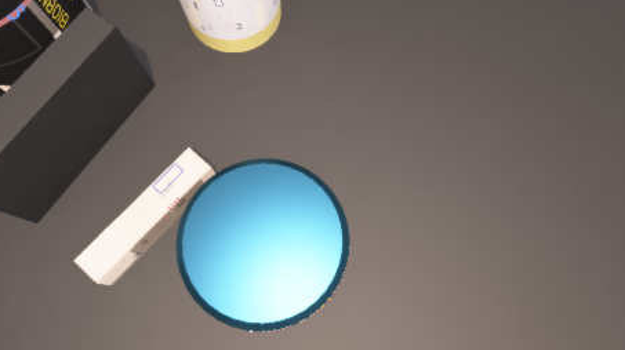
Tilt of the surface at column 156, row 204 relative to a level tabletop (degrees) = 0
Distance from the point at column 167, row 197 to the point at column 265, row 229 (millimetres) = 56
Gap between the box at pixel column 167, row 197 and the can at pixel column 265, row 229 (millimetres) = 6
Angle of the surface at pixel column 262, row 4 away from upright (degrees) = 0
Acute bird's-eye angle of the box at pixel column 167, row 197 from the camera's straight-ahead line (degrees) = 38
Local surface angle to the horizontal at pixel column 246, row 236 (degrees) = 0
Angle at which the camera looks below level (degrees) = 75
